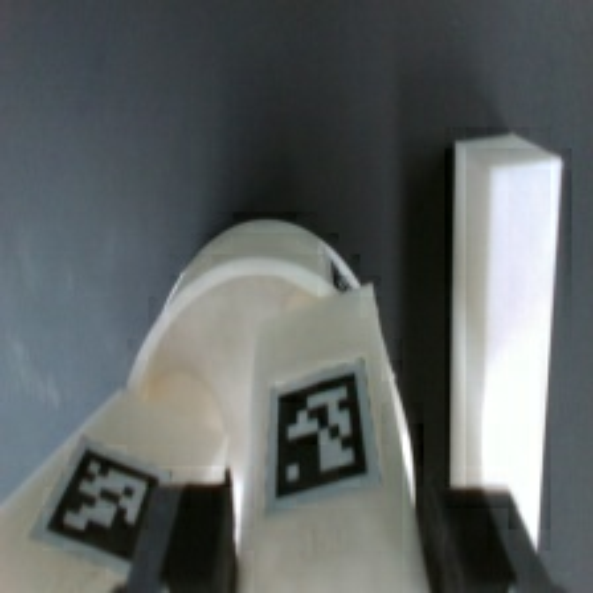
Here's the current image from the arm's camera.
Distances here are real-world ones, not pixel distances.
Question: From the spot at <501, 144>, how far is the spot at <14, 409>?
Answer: About 19.0 cm.

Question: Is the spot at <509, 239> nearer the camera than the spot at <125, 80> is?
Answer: Yep.

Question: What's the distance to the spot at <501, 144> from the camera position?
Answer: About 14.0 cm.

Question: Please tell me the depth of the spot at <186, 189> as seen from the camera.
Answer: About 15.1 cm.

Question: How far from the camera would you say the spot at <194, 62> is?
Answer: About 14.4 cm.

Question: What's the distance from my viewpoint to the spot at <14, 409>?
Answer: About 16.7 cm.

